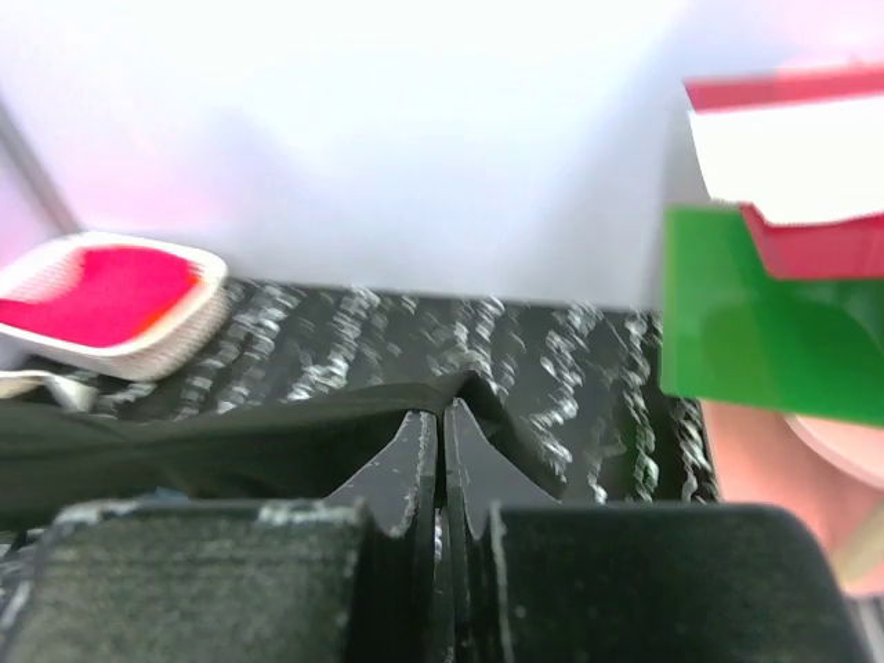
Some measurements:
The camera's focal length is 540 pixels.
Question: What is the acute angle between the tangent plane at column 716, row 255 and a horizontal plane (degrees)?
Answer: 1

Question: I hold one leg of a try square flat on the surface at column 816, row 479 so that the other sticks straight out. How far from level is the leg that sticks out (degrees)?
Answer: 89

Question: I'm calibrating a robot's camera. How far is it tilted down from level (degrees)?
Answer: 43

